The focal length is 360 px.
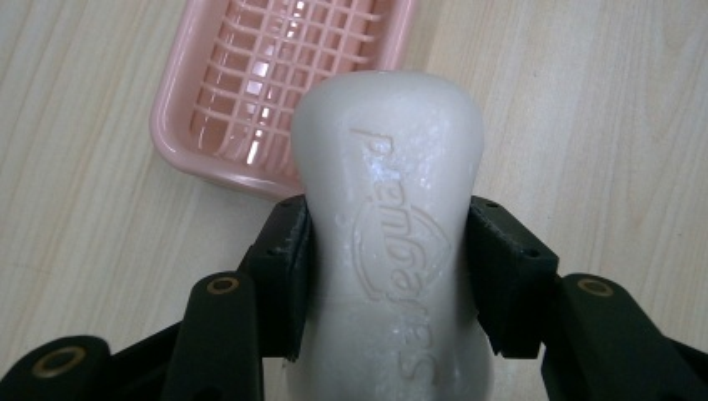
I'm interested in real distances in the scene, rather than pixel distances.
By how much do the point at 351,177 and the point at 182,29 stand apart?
110 millimetres

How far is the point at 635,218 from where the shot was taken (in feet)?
0.53

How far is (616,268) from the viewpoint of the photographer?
0.16 metres

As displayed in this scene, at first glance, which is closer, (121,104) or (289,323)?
(289,323)

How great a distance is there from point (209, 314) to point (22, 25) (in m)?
0.20

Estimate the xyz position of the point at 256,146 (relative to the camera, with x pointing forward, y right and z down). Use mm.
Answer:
(152, -41, -23)

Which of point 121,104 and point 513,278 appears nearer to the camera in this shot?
point 513,278

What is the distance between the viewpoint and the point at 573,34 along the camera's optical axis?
6.60 inches

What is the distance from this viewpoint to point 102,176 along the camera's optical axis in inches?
6.51

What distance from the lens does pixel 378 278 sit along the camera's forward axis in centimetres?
7.2

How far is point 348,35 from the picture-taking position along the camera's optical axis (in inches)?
6.09

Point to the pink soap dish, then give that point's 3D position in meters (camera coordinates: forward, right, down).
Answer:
[251,92], at (0.155, -0.044, -0.046)

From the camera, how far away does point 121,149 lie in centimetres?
16.6

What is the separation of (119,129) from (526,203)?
19.0cm

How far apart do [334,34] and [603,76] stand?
4.92 inches

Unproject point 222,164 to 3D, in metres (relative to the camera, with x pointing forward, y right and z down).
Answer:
(0.134, -0.049, -0.013)

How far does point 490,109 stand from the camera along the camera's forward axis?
0.543 feet
